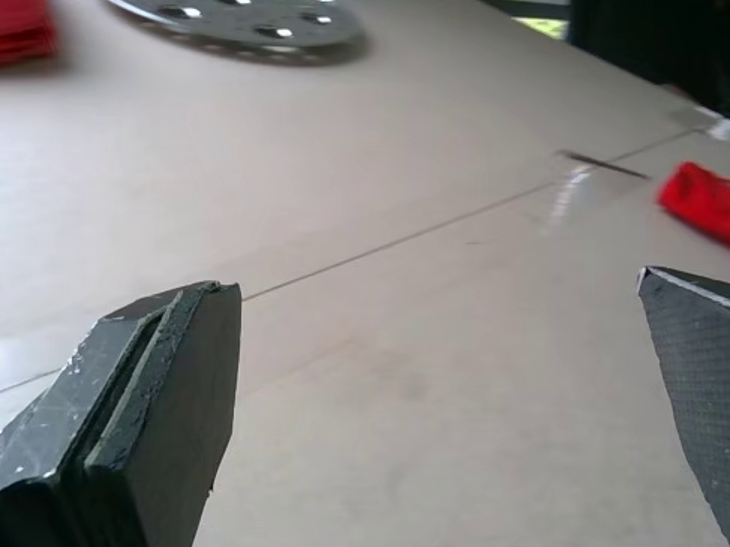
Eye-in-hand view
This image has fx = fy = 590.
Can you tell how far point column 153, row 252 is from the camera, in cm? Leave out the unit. 23.6
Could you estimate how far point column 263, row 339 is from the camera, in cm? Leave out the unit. 21.1
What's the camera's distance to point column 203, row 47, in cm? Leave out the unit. 42.4
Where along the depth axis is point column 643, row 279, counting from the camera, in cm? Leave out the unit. 10.1
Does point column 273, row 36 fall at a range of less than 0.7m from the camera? Yes.
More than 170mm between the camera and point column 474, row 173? Yes.
